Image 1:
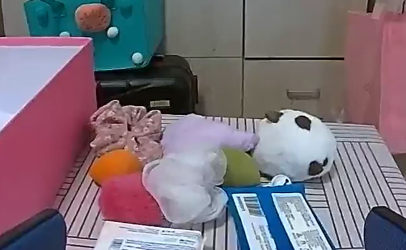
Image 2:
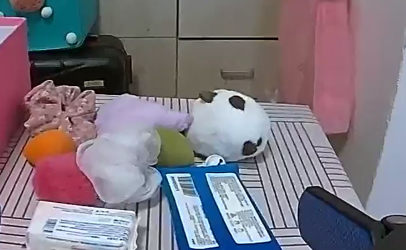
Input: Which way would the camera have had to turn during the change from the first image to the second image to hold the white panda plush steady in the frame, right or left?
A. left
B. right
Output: A
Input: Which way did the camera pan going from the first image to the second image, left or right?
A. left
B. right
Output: B
